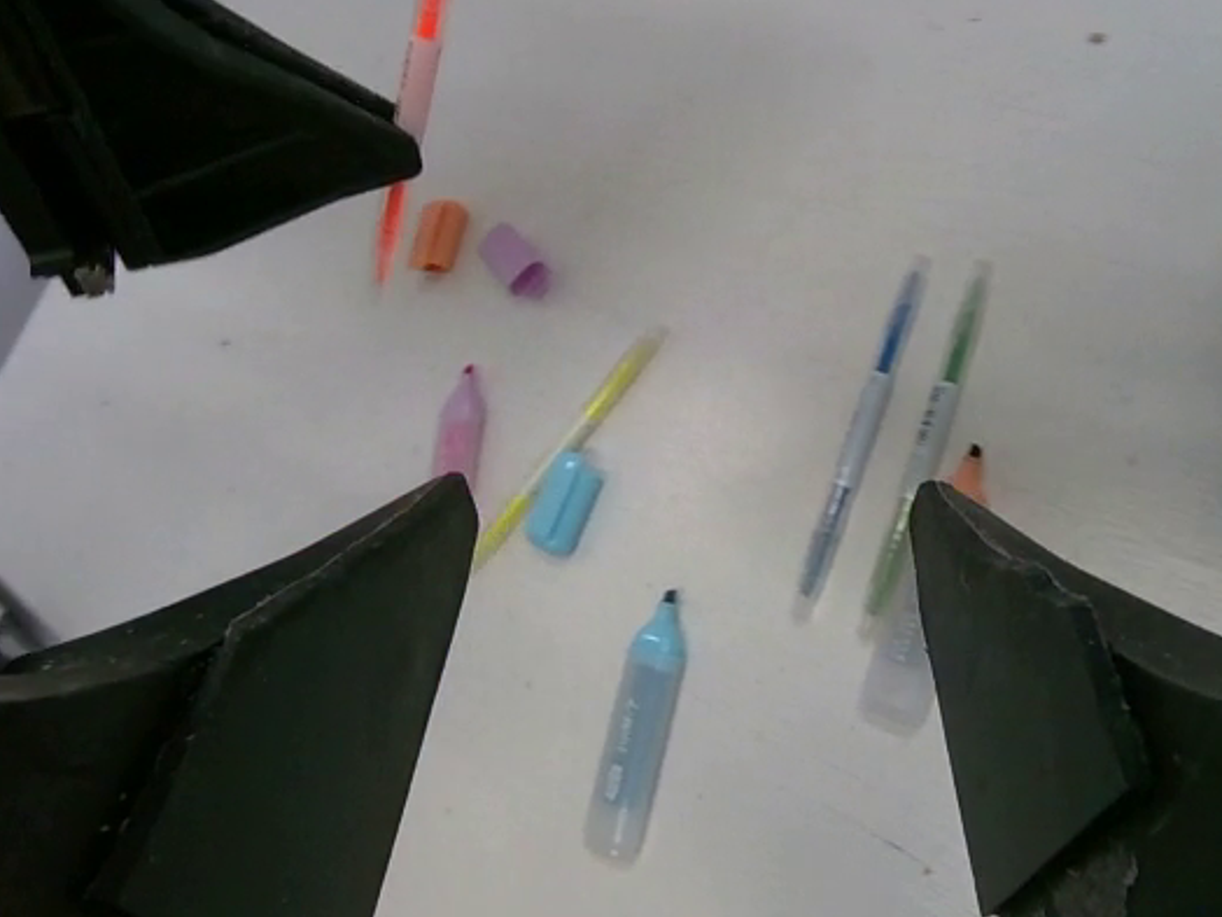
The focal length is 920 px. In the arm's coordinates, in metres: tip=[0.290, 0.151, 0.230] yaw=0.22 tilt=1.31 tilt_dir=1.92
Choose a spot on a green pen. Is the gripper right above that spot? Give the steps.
Green pen: pixel (926, 430)
Going straight down, the gripper lands at: (977, 648)
Gap right in the picture ~ -0.010 m
Gap up in the picture ~ 0.081 m
Picture right, in the arm's axes = (cos(yaw), sin(yaw)) = (cos(0.22), sin(0.22)) = (0.976, 0.218)
Picture up, in the arm's axes = (-sin(yaw), cos(yaw)) = (-0.218, 0.976)
Move = gap right * picture right + gap up * picture up = -0.010 * (0.976, 0.218) + 0.081 * (-0.218, 0.976) = (-0.027, 0.077) m
Goal = tip + move = (0.290, 0.151) + (-0.027, 0.077) = (0.263, 0.228) m
Length of the move = sqrt((-0.027)**2 + 0.077**2) = 0.082 m
Lined up (within 0.02 m)? 0.082 >= 0.02, so no
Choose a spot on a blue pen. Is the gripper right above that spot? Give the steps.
Blue pen: pixel (861, 435)
Going straight down, the gripper lands at: (977, 648)
Gap right in the picture ~ -0.037 m
Gap up in the picture ~ 0.084 m
Picture right, in the arm's axes = (cos(yaw), sin(yaw)) = (cos(0.22), sin(0.22)) = (0.976, 0.218)
Picture up, in the arm's axes = (-sin(yaw), cos(yaw)) = (-0.218, 0.976)
Move = gap right * picture right + gap up * picture up = -0.037 * (0.976, 0.218) + 0.084 * (-0.218, 0.976) = (-0.054, 0.074) m
Goal = tip + move = (0.290, 0.151) + (-0.054, 0.074) = (0.236, 0.225) m
Length of the move = sqrt((-0.054)**2 + 0.074**2) = 0.092 m
Lined up (within 0.02 m)? 0.092 >= 0.02, so no
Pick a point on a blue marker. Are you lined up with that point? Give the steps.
Blue marker: pixel (630, 733)
Going straight down, the gripper lands at: (977, 648)
Gap right in the picture ~ -0.136 m
Gap up in the picture ~ -0.028 m
Picture right, in the arm's axes = (cos(yaw), sin(yaw)) = (cos(0.22), sin(0.22)) = (0.976, 0.218)
Picture up, in the arm's axes = (-sin(yaw), cos(yaw)) = (-0.218, 0.976)
Move = gap right * picture right + gap up * picture up = -0.136 * (0.976, 0.218) + (-0.028) * (-0.218, 0.976) = (-0.127, -0.057) m
Goal = tip + move = (0.290, 0.151) + (-0.127, -0.057) = (0.163, 0.094) m
Length of the move = sqrt((-0.127)**2 + (-0.057)**2) = 0.139 m
Lined up (within 0.02 m)? 0.139 >= 0.02, so no
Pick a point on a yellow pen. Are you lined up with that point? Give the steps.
Yellow pen: pixel (595, 407)
Going straight down, the gripper lands at: (977, 648)
Gap right in the picture ~ -0.164 m
Gap up in the picture ~ 0.116 m
Picture right, in the arm's axes = (cos(yaw), sin(yaw)) = (cos(0.22), sin(0.22)) = (0.976, 0.218)
Picture up, in the arm's axes = (-sin(yaw), cos(yaw)) = (-0.218, 0.976)
Move = gap right * picture right + gap up * picture up = -0.164 * (0.976, 0.218) + 0.116 * (-0.218, 0.976) = (-0.185, 0.077) m
Goal = tip + move = (0.290, 0.151) + (-0.185, 0.077) = (0.105, 0.228) m
Length of the move = sqrt((-0.185)**2 + 0.077**2) = 0.200 m
Lined up (within 0.02 m)? 0.200 >= 0.02, so no
